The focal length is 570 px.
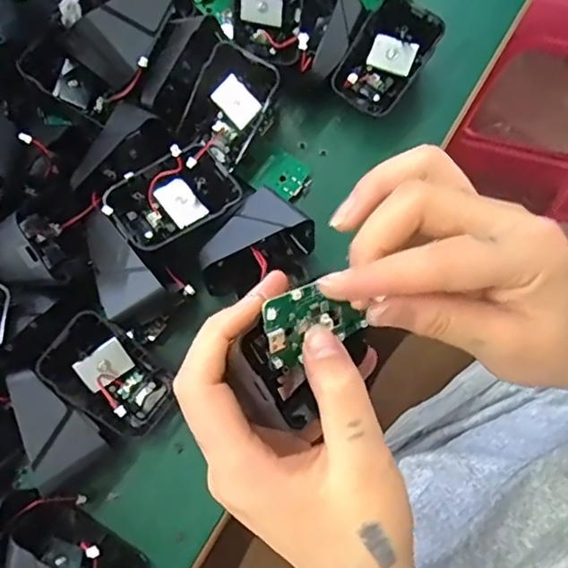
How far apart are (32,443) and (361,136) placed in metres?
0.266

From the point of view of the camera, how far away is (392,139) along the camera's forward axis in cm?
37.5

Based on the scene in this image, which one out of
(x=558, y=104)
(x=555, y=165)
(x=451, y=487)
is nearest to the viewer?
(x=451, y=487)

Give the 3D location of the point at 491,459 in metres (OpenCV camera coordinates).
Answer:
(0.131, 0.111, 0.358)

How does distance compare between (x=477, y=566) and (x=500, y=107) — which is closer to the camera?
(x=477, y=566)

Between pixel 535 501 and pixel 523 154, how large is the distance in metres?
0.794

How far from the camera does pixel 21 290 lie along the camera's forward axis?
0.303m

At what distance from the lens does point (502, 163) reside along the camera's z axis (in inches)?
39.71

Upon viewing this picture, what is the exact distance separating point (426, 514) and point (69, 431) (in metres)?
0.216

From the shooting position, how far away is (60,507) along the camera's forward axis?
309 millimetres

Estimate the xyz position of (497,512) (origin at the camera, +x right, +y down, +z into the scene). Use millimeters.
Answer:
(120, 128, 317)

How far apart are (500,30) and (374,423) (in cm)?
30.4

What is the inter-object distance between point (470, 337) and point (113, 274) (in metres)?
0.187

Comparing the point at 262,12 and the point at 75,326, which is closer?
the point at 75,326

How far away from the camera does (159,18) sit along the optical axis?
32.5 centimetres

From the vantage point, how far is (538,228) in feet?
0.688

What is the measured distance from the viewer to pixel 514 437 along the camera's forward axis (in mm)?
374

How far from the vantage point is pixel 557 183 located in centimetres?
100.1

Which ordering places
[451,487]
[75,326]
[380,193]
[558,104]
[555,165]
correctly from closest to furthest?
1. [380,193]
2. [75,326]
3. [451,487]
4. [555,165]
5. [558,104]

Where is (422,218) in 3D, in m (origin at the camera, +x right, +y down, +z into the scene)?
(0.053, -0.025, 0.218)

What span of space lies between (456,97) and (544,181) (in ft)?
2.371

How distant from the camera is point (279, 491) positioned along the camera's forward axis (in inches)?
8.20

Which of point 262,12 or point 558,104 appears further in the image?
point 558,104
